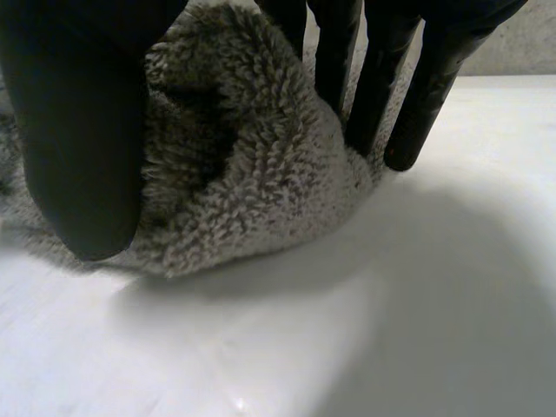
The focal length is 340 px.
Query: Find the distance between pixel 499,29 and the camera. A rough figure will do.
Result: Its depth is about 504 mm.
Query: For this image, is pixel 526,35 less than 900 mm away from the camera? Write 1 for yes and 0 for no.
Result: 1
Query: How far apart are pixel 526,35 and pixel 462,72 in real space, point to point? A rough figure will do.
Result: Approximately 89 mm.
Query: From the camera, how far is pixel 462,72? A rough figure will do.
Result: Close to 551 mm.
